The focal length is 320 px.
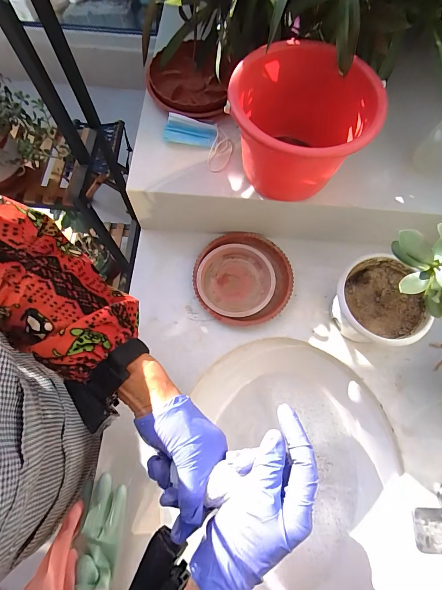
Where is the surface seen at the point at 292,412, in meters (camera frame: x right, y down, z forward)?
(0.069, 0.113, 0.304)

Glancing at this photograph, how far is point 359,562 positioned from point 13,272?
67.5 cm

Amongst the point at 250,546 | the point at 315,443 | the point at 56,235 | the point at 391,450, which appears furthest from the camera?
the point at 315,443

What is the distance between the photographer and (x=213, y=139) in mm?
518

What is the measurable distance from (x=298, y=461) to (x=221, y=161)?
0.45 meters

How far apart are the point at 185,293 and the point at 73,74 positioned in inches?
23.15

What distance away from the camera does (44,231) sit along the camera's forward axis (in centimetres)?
33.9

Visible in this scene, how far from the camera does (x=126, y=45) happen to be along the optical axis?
1.54 m

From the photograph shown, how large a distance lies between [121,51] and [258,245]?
1626mm

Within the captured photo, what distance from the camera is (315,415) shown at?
0.62 m

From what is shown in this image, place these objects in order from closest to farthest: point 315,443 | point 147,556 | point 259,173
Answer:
point 147,556
point 259,173
point 315,443

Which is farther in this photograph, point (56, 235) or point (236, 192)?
point (236, 192)

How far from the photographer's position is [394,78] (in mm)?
541

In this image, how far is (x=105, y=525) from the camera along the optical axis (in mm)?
435

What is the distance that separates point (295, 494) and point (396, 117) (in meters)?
0.68

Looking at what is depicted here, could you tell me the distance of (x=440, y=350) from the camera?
0.54 metres

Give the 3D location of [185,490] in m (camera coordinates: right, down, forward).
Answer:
(-0.031, 0.174, 0.281)

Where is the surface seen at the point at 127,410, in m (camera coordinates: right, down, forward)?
(-0.144, 0.177, 0.483)

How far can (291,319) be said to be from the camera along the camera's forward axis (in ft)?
1.79

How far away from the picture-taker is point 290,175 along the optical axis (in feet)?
1.37

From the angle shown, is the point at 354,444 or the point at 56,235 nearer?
the point at 56,235

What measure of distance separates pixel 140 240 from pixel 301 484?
48.0 cm

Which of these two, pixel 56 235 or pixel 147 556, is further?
pixel 56 235
